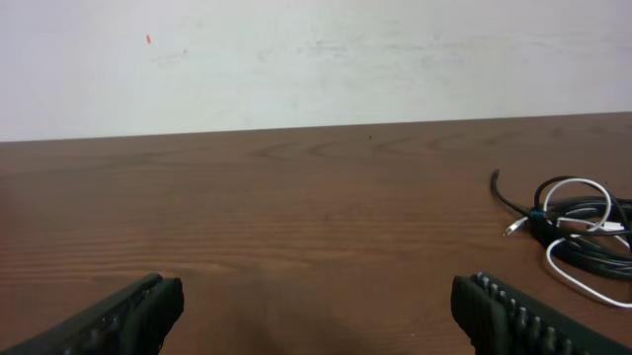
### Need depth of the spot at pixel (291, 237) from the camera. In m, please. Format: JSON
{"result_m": 0.354}

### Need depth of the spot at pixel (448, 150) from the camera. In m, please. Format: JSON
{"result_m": 0.524}

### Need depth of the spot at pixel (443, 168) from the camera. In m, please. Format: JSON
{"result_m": 0.474}

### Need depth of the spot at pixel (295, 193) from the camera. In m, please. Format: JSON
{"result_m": 0.426}

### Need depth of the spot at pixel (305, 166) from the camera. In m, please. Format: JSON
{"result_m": 0.488}

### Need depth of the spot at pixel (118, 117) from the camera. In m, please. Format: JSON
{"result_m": 0.570}

